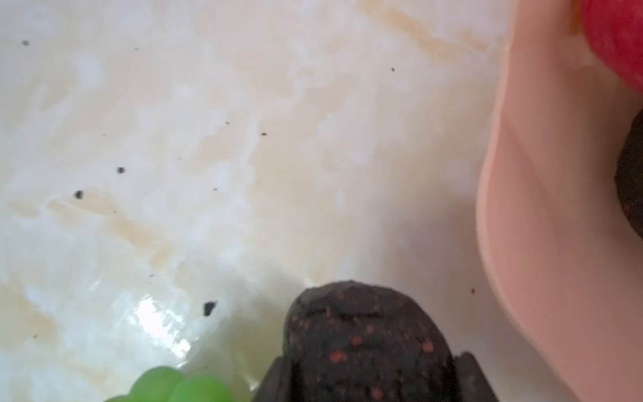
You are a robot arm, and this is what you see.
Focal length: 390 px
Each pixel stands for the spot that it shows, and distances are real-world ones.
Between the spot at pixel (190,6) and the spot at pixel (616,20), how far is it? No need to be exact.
~17 cm
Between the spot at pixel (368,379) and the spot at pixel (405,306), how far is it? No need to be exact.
~2 cm
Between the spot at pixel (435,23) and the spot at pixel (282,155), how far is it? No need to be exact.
~9 cm
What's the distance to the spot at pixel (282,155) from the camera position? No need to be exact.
~17 cm
